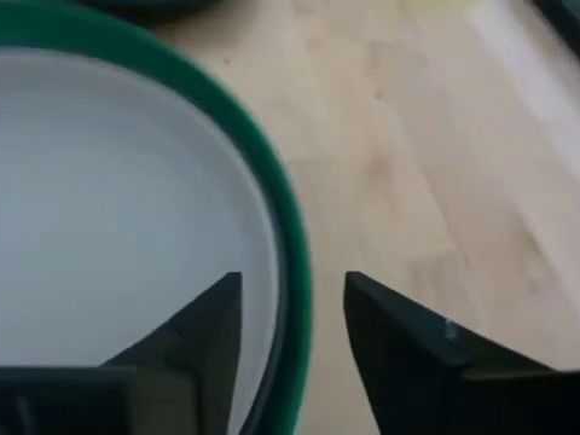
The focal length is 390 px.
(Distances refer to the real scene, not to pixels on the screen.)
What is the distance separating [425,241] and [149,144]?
0.466ft

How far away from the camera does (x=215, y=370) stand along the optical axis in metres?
0.069

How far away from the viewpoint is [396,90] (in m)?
0.264

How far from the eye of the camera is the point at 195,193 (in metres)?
0.151

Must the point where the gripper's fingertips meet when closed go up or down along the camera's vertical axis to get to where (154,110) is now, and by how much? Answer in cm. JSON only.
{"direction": "up", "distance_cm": 6.3}

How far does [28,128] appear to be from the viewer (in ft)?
0.493

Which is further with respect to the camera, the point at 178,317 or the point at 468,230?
the point at 468,230

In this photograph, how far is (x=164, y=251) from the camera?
0.466 feet

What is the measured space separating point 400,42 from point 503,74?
76 millimetres

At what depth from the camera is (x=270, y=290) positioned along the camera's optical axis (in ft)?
0.424

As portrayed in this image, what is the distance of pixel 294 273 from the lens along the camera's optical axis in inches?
5.20

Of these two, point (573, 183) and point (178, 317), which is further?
point (573, 183)

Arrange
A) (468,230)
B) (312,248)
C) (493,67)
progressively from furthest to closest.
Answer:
(493,67) > (468,230) > (312,248)

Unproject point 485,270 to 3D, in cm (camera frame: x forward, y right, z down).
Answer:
(20.3, 9.6, 2.6)

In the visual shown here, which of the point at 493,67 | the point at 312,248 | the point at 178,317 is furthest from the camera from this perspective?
the point at 493,67

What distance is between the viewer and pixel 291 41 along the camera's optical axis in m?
0.272

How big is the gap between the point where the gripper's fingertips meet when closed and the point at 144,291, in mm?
59

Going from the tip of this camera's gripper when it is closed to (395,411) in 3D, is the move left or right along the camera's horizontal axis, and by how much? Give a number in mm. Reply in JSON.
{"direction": "right", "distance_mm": 20}

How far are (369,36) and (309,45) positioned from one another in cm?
4.8

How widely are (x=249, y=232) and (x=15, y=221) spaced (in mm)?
87

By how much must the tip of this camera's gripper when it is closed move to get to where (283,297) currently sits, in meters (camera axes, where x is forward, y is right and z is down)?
(0.018, -0.003, 0.007)

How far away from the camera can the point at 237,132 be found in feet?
0.504

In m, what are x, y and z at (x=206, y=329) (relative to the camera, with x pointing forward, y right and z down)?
(0.069, -0.015, 0.020)

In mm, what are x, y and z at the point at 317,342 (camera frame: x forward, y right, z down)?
(169, 11, 53)

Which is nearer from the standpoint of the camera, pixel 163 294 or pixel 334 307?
pixel 163 294

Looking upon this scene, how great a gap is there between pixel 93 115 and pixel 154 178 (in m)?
0.038
